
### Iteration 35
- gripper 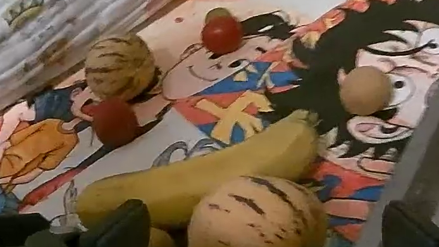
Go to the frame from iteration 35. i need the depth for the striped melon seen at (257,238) From where the picture was taken, the striped melon seen at (257,238) is about 15.6 cm away.

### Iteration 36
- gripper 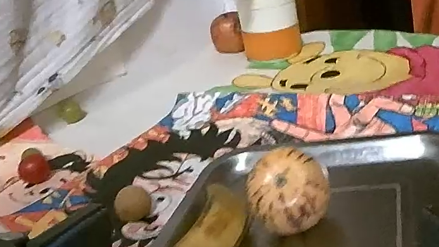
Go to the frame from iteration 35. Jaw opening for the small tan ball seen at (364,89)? A gripper closing on the small tan ball seen at (364,89) needs an opening of about 2.9 cm.

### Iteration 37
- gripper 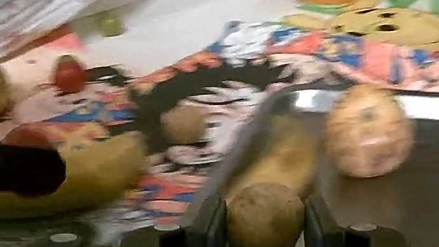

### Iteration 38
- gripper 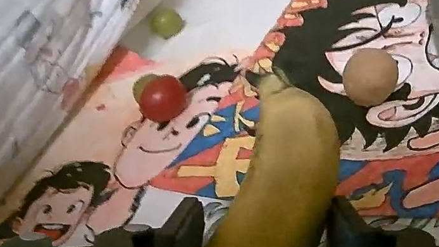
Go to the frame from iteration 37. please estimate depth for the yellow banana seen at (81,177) The distance from the camera to the yellow banana seen at (81,177) is 24.2 cm.
